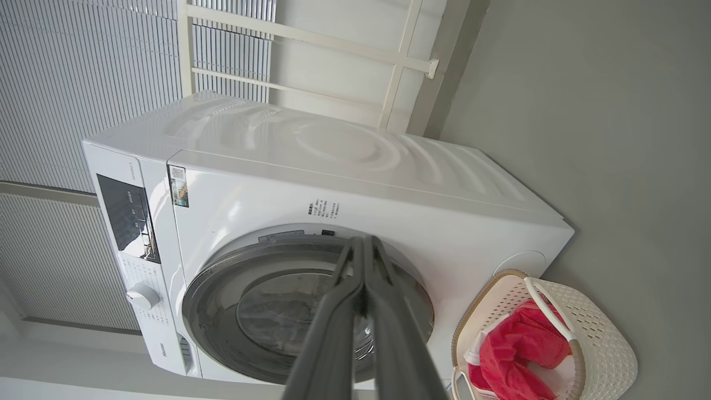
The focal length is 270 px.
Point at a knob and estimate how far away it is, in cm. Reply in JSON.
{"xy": [141, 298], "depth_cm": 49.5}
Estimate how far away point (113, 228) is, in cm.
43.7
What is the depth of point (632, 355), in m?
0.32
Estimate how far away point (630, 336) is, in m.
0.35
